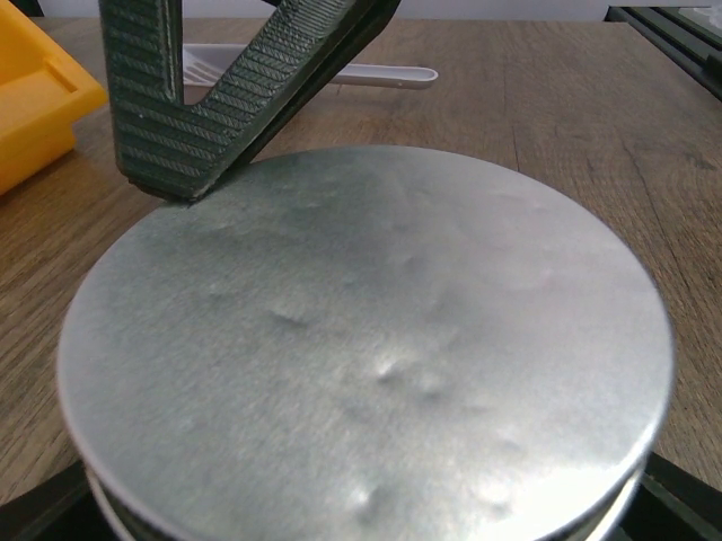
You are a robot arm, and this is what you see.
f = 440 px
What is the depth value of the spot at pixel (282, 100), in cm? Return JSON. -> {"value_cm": 8.1}
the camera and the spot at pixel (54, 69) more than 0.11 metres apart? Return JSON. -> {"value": true}
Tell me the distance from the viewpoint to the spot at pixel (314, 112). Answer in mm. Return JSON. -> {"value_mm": 284}
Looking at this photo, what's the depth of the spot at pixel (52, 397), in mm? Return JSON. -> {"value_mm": 126}
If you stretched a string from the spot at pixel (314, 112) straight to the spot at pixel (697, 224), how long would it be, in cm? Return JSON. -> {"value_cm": 21.6}
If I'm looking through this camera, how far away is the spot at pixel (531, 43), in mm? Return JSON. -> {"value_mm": 392}
